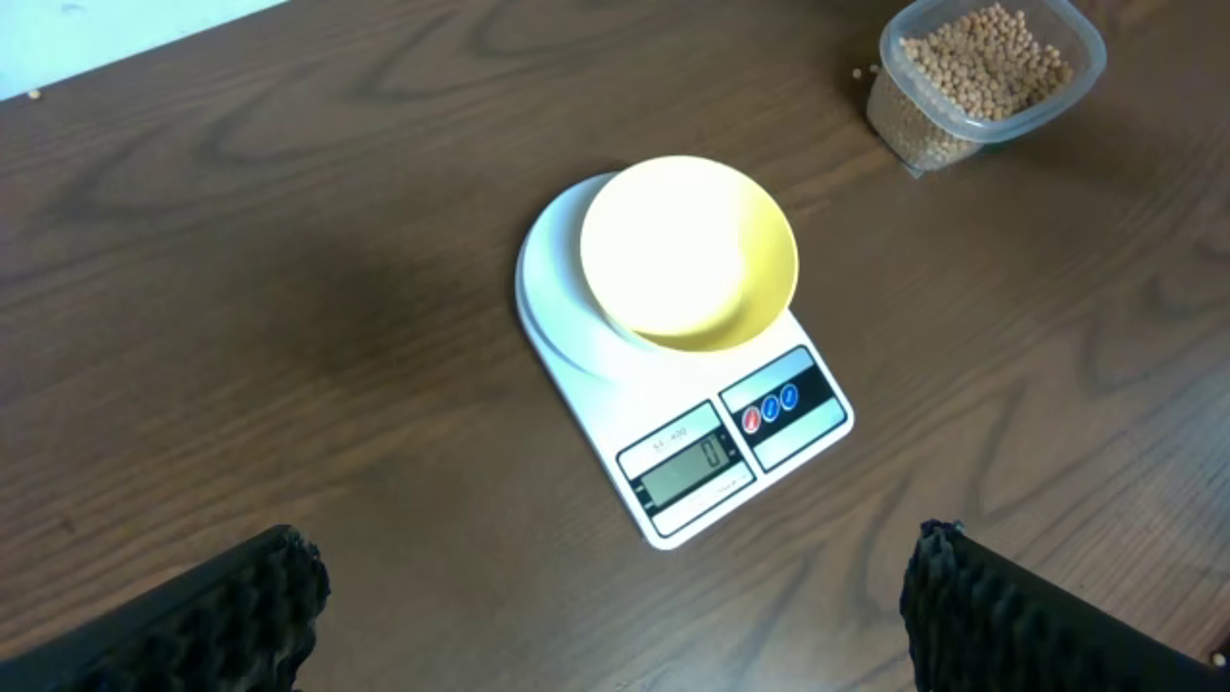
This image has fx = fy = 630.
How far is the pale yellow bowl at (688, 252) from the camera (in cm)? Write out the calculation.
Actual size ≈ 11.3 cm
Edges: (688, 158), (688, 350)
Size in the image = 350 − 158 = 192 px
Distance = focal length × actual size ÷ size in the image = 630 × 11.3 ÷ 192 = 37.1 cm
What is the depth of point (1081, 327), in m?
0.447
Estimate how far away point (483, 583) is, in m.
0.346
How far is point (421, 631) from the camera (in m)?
0.334
